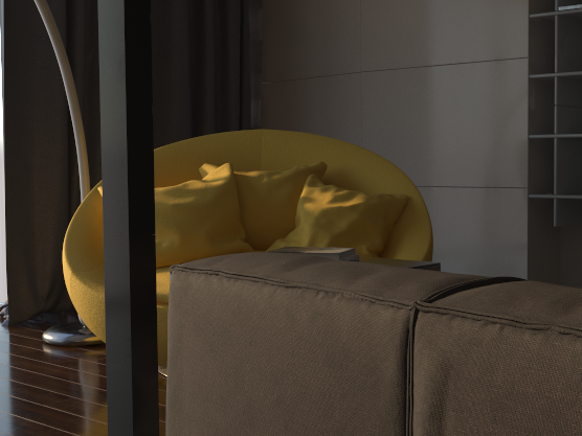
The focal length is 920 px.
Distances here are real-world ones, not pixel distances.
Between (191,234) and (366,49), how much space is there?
2290 mm

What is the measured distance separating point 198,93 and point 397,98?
1380 millimetres

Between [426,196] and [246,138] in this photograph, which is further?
[426,196]

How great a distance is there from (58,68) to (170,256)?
181 cm

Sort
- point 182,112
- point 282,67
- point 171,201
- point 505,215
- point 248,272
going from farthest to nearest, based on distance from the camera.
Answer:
point 282,67 > point 182,112 > point 505,215 > point 171,201 > point 248,272

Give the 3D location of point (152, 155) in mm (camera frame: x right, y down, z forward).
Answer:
(-307, -140, 2086)

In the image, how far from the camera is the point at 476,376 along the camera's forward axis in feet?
3.74

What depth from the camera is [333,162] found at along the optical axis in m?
4.27

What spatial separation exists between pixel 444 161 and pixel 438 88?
423 mm

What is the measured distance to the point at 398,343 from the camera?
1.26m

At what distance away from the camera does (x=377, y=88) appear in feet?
18.2

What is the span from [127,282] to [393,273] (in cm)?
82

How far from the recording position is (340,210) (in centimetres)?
379

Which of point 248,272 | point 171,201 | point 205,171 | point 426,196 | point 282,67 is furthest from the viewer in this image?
point 282,67

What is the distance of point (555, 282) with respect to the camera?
5131 mm

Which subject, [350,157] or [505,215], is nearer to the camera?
[350,157]

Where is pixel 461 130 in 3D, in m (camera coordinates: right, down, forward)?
(0.96, -0.50, 5.14)

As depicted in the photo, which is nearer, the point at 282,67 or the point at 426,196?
the point at 426,196

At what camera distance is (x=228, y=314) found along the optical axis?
160 centimetres

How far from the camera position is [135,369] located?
2.07 meters

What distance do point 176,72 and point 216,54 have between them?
47 cm

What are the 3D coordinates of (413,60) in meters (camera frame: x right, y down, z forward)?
(0.72, -0.92, 5.34)

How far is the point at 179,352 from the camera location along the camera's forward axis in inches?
68.0
